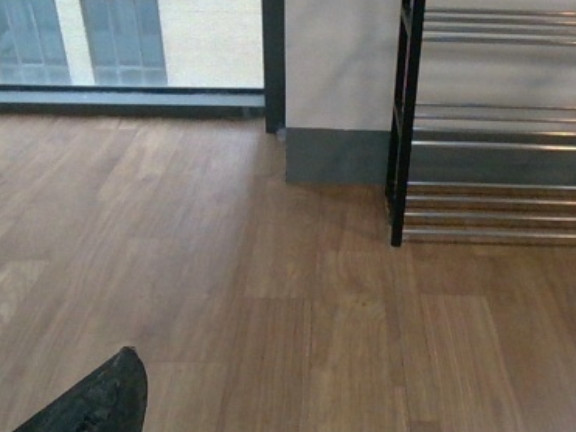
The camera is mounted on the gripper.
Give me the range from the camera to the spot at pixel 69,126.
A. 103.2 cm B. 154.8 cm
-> B.
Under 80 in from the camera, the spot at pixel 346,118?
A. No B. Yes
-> B.
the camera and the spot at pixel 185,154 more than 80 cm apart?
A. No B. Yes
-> B.
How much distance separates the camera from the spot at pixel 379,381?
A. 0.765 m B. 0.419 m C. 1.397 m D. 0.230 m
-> A.
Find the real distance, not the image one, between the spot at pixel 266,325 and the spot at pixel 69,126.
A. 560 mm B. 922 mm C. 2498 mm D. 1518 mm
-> B.
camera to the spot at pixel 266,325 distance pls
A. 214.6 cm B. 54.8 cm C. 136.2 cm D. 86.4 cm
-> D.
